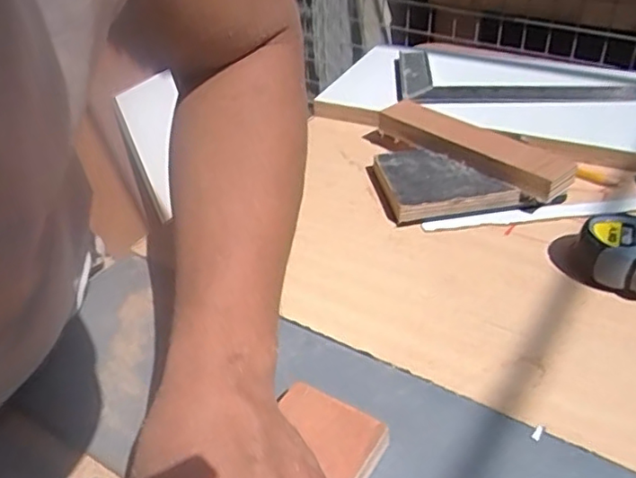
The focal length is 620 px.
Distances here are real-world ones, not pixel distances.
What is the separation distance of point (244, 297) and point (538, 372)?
0.208m

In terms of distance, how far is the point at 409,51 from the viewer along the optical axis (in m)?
0.811

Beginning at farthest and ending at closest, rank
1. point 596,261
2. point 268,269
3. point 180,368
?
point 596,261
point 268,269
point 180,368

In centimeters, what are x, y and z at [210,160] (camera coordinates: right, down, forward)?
(-6.3, -4.6, 36.3)

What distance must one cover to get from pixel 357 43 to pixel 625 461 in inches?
62.84

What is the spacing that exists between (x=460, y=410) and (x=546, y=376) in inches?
2.55

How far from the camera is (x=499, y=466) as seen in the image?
0.352 metres

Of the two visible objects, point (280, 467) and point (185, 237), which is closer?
point (280, 467)

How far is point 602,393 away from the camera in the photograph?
38.9 cm

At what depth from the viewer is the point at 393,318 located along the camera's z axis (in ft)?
1.478

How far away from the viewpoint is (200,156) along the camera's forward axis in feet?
1.200

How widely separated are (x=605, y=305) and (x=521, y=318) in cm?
6.5

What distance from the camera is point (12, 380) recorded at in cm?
35.4

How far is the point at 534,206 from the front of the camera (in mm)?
539

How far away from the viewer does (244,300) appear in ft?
1.081

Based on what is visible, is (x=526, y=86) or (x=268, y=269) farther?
(x=526, y=86)

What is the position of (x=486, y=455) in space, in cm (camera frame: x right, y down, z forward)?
(9.8, 12.6, 35.7)

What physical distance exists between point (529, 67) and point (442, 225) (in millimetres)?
334

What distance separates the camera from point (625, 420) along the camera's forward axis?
0.373 metres

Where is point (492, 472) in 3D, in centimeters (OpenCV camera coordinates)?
(9.9, 13.2, 34.9)

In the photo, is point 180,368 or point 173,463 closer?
point 173,463

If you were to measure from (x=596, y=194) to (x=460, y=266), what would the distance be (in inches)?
6.74

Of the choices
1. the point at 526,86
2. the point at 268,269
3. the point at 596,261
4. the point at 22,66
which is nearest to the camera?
the point at 22,66
